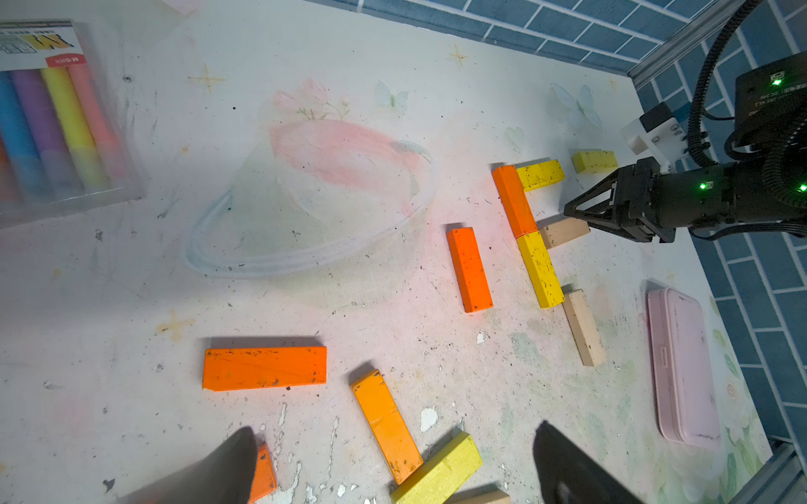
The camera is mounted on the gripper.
need the TCP aimed at the orange bar @ column 399, row 448, camera frame up or down? Reply in plain English.
=> Shift down, then it points at the orange bar @ column 399, row 448.
What's the along-axis gap between the gripper tips and the orange bar @ column 399, row 448 (mm)? Reply in plain English.
=> Something like 91 millimeters.
Find the left/right offset of the orange bar @ column 399, row 448 relative to the tips of the gripper. Give it in mm. Reply in plain English.
=> That's 4 millimeters to the right.
